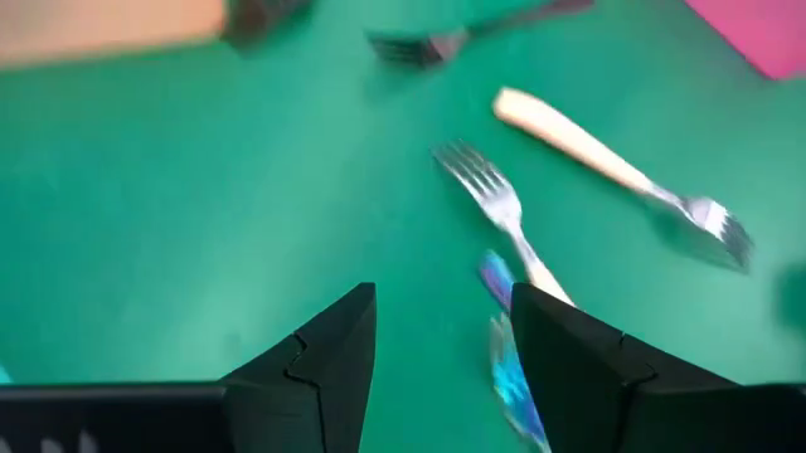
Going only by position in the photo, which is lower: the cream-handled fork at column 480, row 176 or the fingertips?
the fingertips
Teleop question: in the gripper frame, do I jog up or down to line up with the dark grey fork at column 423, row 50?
up
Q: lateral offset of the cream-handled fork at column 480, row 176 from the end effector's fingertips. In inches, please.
right: 1.2 in
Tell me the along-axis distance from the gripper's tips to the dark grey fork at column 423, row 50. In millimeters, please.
192 mm
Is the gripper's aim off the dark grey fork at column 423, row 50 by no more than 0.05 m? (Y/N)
N
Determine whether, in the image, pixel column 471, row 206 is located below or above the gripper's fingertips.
above
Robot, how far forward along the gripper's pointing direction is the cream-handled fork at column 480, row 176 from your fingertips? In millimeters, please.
134 mm
